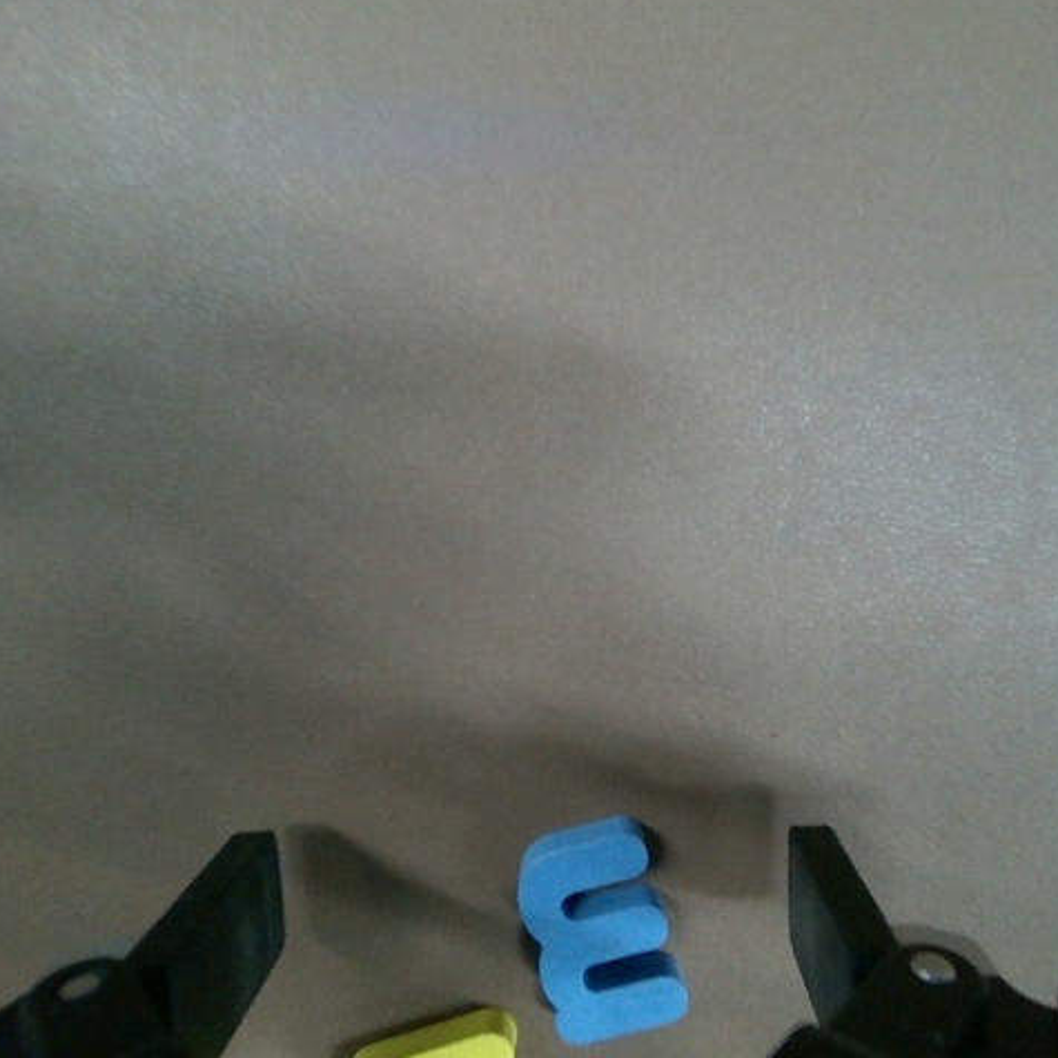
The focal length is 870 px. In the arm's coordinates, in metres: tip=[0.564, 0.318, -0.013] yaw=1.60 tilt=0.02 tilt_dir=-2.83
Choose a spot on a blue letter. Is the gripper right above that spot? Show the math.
Blue letter: pixel (602, 929)
Going straight down, the gripper lands at: (535, 840)
Offset right in the picture ≈ 0.013 m
Offset up in the picture ≈ -0.009 m
Picture right, in the arm's axes = (cos(yaw), sin(yaw)) = (cos(1.60), sin(1.60)) = (-0.029, 1.000)
Picture up, in the arm's axes = (-sin(yaw), cos(yaw)) = (-1.000, -0.029)
Move = offset right × picture right + offset up × picture up = 0.013 × (-0.029, 1.000) + (-0.009) × (-1.000, -0.029) = (0.009, 0.013) m
Target = tip + move = (0.564, 0.318) + (0.009, 0.013) = (0.573, 0.331) m
Distance to move = √(0.009² + 0.013²) = 0.016 m
Lined up (within 0.02 m)? 0.016 < 0.02, so yes
